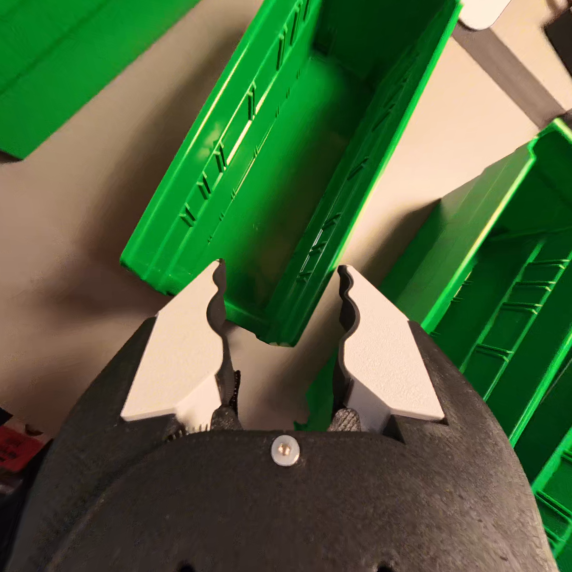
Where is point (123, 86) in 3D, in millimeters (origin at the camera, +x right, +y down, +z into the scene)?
(-146, -179, 215)

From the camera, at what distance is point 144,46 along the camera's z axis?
0.700 ft

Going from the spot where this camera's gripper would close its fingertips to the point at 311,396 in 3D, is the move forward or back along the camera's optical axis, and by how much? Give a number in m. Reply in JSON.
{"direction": "forward", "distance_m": 0.073}

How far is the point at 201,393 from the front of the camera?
2.58 inches

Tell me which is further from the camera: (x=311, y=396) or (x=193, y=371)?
(x=311, y=396)

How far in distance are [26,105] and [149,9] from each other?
0.122 metres

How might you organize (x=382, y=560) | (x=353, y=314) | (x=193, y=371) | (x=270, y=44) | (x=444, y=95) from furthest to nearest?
(x=444, y=95) > (x=270, y=44) > (x=353, y=314) > (x=193, y=371) > (x=382, y=560)

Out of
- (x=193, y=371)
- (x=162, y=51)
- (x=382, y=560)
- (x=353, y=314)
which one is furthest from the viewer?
(x=162, y=51)

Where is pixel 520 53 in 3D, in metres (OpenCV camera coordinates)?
(0.280, -0.277, 0.286)

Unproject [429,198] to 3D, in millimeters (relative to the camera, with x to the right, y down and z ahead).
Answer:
(159, -97, 266)

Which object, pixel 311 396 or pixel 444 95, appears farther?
pixel 444 95

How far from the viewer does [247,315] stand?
168 mm

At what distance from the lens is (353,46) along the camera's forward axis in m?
0.223

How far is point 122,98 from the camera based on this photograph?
215 mm

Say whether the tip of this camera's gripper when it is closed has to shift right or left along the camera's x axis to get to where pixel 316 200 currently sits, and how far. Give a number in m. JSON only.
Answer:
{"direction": "right", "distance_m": 0.032}

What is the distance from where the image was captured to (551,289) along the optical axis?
0.641ft

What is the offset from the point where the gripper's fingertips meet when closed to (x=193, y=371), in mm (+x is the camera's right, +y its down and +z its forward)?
(-26, 40, -82)

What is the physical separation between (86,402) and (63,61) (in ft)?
0.809

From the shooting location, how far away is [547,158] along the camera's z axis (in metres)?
0.185

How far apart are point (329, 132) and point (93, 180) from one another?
223mm

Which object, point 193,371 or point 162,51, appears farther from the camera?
point 162,51

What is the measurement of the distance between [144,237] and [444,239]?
0.218m

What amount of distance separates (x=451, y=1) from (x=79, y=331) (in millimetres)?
376

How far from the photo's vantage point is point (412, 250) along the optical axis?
9.48 inches

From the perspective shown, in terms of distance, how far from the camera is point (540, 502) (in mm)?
214

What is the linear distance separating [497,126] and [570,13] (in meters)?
0.142

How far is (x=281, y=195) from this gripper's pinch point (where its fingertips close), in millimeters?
107
